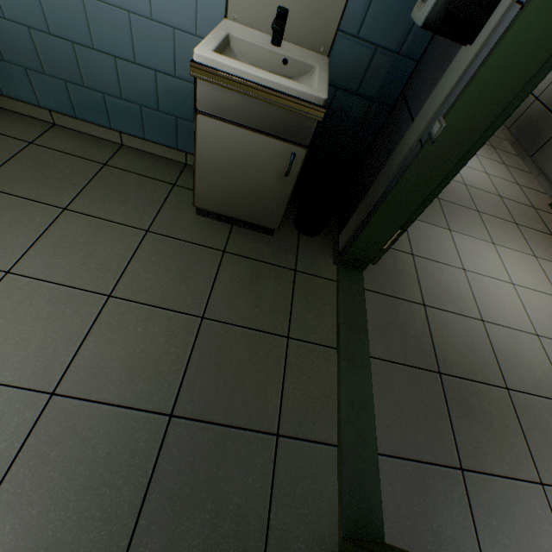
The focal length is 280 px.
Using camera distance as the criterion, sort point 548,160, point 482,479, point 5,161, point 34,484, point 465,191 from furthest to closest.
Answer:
1. point 548,160
2. point 465,191
3. point 5,161
4. point 482,479
5. point 34,484

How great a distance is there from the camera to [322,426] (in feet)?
4.53

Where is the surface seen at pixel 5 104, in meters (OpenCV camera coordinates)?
(-2.00, -1.26, 2.04)

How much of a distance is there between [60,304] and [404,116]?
6.81 ft

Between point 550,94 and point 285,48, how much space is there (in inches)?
205

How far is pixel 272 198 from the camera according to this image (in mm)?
1724

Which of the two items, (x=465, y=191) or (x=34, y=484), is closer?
(x=34, y=484)

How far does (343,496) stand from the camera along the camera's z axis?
121cm

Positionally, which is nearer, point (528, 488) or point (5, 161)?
point (528, 488)

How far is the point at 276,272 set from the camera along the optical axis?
1858 mm

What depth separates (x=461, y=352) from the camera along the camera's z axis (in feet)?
6.16

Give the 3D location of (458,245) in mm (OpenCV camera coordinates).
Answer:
(1713, -288, 2592)

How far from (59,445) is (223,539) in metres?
0.74

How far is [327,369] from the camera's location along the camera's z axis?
1.56m

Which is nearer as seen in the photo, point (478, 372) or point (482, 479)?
point (482, 479)

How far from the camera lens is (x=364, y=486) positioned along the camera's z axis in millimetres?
1258

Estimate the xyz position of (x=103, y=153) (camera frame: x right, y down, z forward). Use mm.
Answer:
(-1298, -923, 2072)

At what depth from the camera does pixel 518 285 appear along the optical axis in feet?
8.13

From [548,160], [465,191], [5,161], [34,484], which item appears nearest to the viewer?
[34,484]

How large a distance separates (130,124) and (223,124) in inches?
43.7

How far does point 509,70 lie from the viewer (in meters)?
1.03

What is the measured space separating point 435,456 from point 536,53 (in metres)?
1.80

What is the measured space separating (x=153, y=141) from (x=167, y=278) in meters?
1.22
